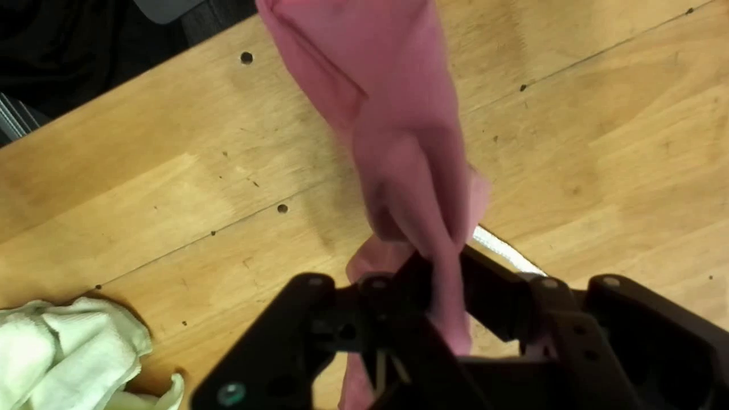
How much farther into the scene does the spot at [651, 156] lie than the spot at [490, 264], in m?
0.255 m
Measure how far the spot at [32, 288] and the spot at [651, 156] are from each other. Give it in m.
0.609 m
The spot at [31, 343] or the spot at [285, 370]: which one is nearer the camera?
the spot at [285, 370]
Checking: how far is the spot at [490, 264] from the spot at [220, 99], in m?
0.276 m
Work out how far the spot at [230, 267] is from the camera's viewpoint. Give it in m.
0.415 m
